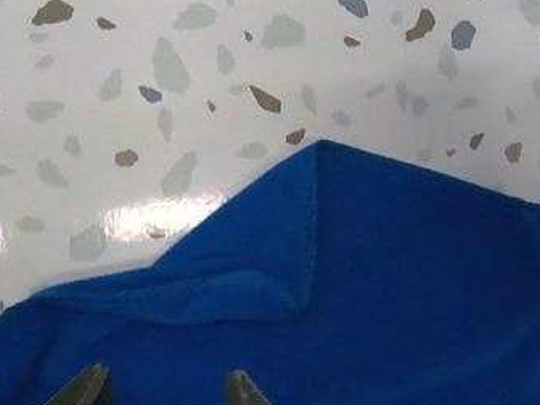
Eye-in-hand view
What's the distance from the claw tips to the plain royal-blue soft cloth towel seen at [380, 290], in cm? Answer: 17.5 centimetres
